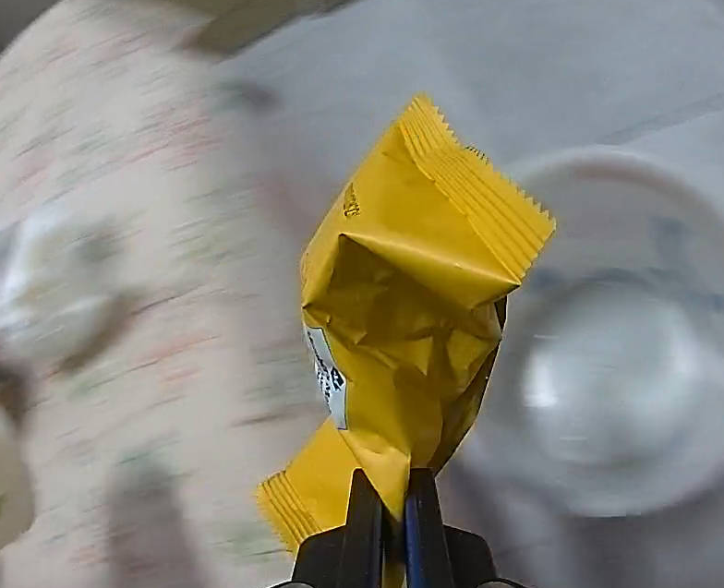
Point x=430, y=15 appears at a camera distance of 571 millimeters.
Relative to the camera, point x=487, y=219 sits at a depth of 97 millimeters.
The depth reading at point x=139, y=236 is 277 millimeters.
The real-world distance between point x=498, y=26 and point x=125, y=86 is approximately 385 millimeters.
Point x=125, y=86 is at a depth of 327 millimeters.
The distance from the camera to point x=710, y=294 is 312 millimeters.
